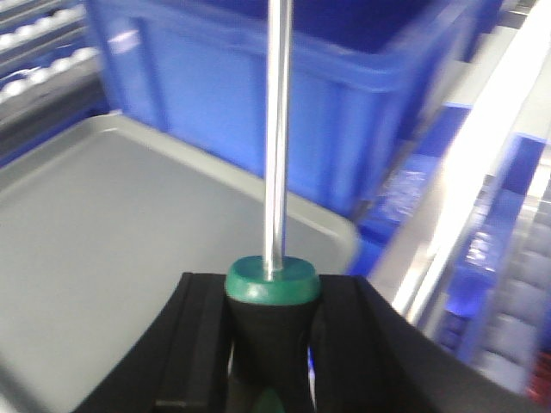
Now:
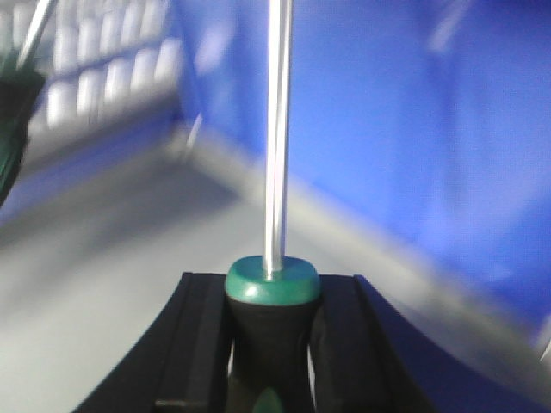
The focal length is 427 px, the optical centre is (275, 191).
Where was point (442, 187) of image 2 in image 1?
[251, 135]
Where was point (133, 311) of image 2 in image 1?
[70, 239]
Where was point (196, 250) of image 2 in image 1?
[109, 199]
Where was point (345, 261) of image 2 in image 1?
[208, 191]
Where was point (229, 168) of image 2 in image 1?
[127, 146]
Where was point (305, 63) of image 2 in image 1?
[163, 69]
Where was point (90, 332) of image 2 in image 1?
[44, 254]
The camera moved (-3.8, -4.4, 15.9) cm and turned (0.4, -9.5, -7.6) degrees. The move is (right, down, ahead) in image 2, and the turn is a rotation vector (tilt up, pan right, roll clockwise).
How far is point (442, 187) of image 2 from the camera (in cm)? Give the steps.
Match in image 1: (251, 135)
Lens distortion: small
With the camera's turn undone = (251, 135) rotated by (-0.4, 9.5, 7.6) degrees = (329, 140)
Shift in x = 329 - 442 = -113 px
Pixels from centre = 329 - 275 = 54 px
Depth = (focal length × move right - pixels from centre × move ahead) / shift = (427 × (-3.8) - 54 × 15.9) / (-113) = (-1622.6 - 858.6) / (-113) = -2481.2 / (-113) = 22.0 cm
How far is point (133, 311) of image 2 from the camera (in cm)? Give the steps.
Match in image 1: (70, 239)
Lens distortion: small
With the camera's turn undone = (70, 239) rotated by (-0.4, 9.5, 7.6) degrees = (147, 218)
Shift in y = 218 - 311 = -93 px
Pixels from centre = 218 - 191 = 27 px
Depth = (focal length × move down - pixels from centre × move ahead) / shift = (427 × (-4.4) - 27 × 15.9) / (-93) = (-1878.8 - 429.3) / (-93) = -2308.1 / (-93) = 24.8 cm
